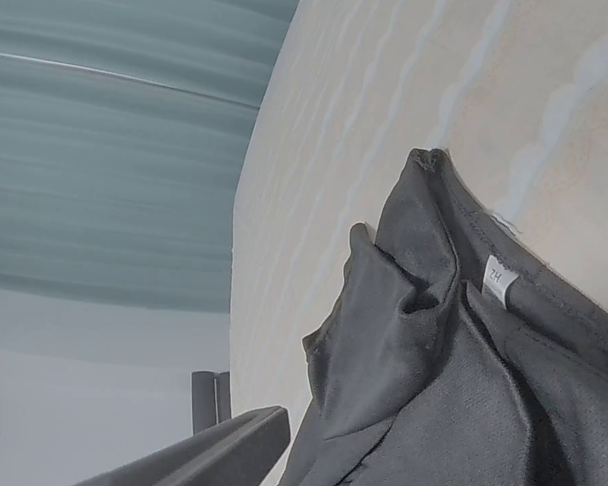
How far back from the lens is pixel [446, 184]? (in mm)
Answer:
172
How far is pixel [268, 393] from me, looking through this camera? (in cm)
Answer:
55.9
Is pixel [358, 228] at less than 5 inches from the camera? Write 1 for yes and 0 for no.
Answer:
0
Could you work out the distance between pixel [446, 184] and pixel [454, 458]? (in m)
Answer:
0.137
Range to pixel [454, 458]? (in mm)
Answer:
135
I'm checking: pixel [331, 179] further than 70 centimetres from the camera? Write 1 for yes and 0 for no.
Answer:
0
